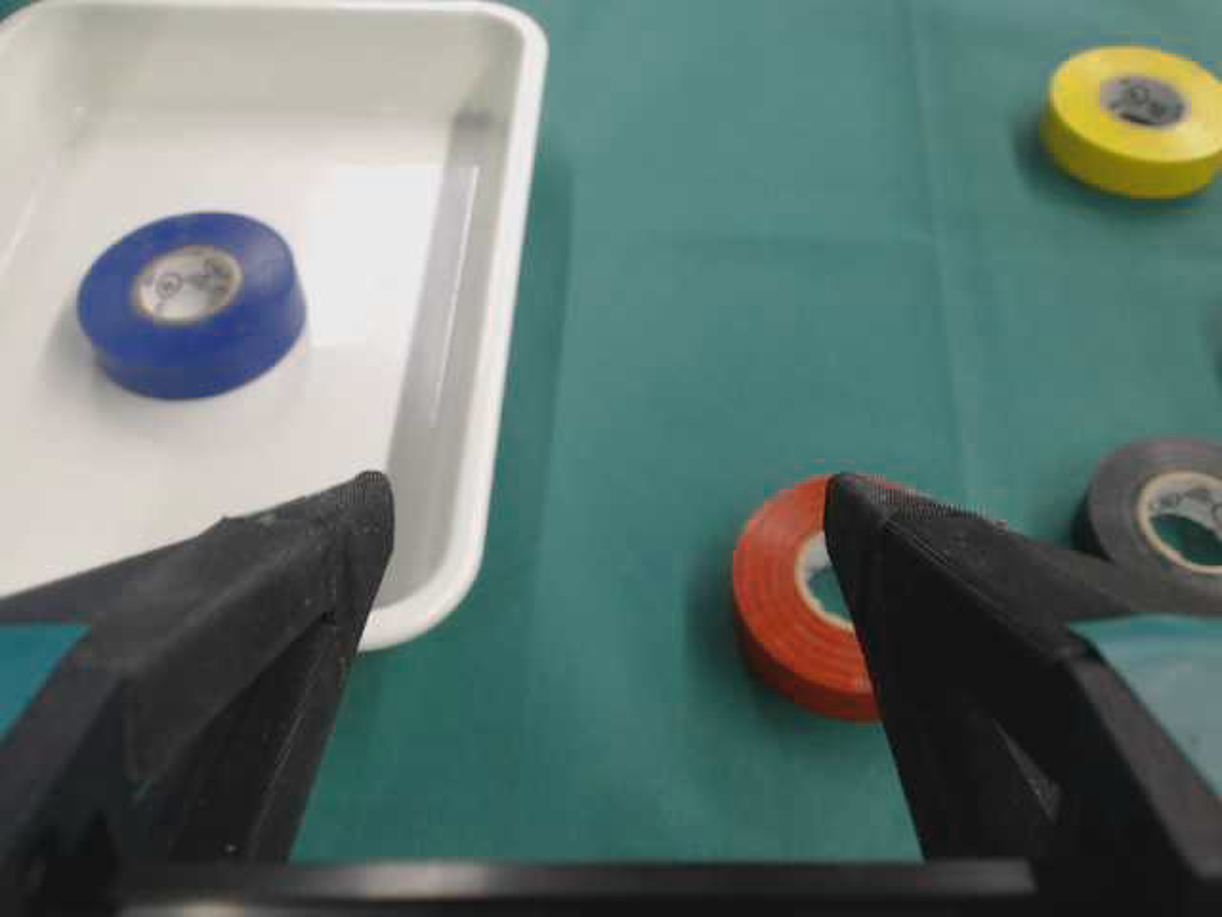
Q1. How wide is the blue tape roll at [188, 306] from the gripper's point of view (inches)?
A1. 2.9 inches, roughly.

